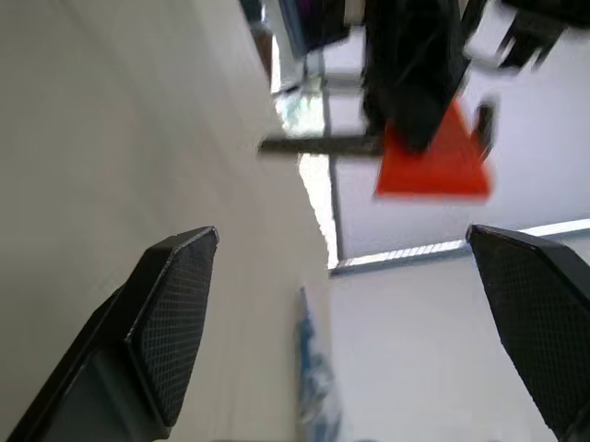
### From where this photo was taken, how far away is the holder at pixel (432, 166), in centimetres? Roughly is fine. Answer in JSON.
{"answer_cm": 12}

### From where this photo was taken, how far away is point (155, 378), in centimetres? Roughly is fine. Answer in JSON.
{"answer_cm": 6}

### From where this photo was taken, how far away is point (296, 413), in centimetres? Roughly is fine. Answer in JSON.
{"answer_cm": 41}

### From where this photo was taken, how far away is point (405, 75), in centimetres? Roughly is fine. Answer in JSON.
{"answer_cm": 12}

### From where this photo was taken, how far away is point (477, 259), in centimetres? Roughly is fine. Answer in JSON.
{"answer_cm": 10}

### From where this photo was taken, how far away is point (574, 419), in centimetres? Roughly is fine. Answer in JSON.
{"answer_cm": 6}

